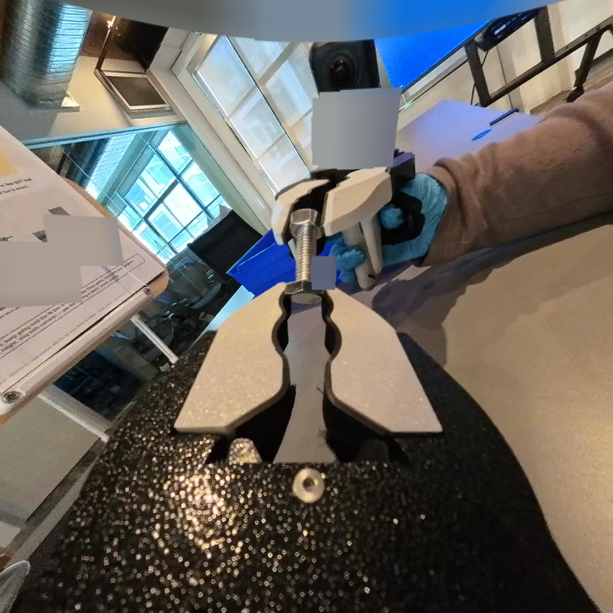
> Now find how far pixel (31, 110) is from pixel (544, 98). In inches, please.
194.5 inches
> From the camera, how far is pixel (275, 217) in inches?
5.5 inches
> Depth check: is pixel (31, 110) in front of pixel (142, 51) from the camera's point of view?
yes
